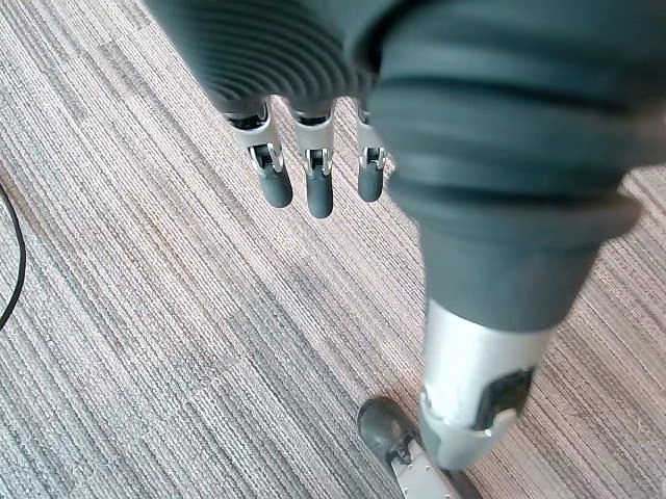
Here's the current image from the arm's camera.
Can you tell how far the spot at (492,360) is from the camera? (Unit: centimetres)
The camera is 6.3 centimetres from the spot at (492,360).

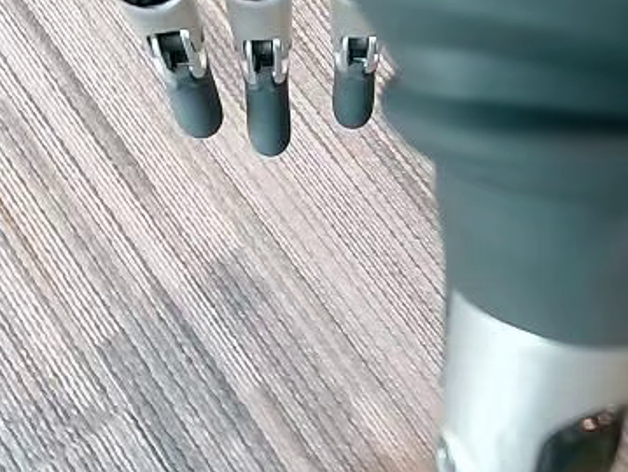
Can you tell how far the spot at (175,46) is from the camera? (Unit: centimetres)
The camera is 13.4 centimetres from the spot at (175,46).

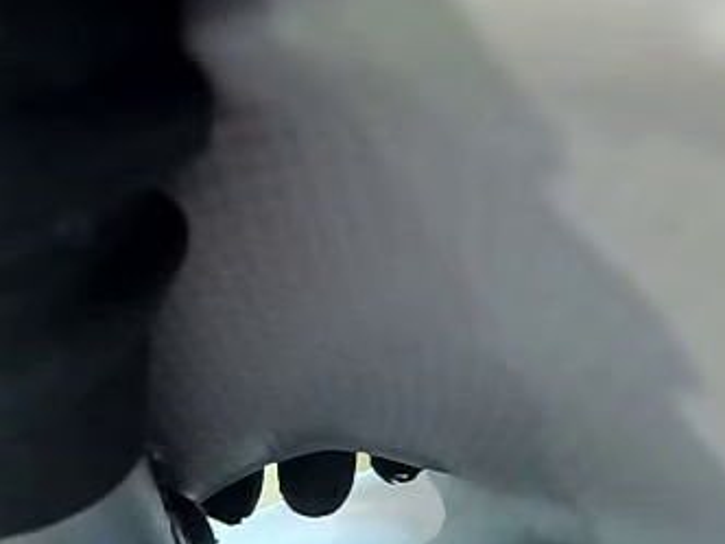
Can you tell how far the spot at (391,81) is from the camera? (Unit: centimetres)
The camera is 6.3 centimetres from the spot at (391,81).

